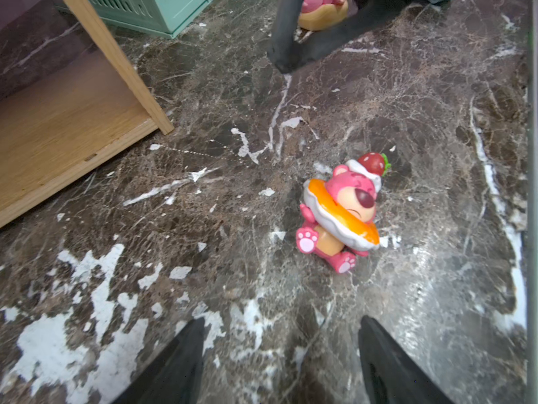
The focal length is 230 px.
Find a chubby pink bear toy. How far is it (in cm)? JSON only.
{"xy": [338, 232], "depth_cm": 12.0}
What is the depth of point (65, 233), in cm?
18.8
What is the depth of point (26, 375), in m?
0.15
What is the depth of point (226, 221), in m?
0.18
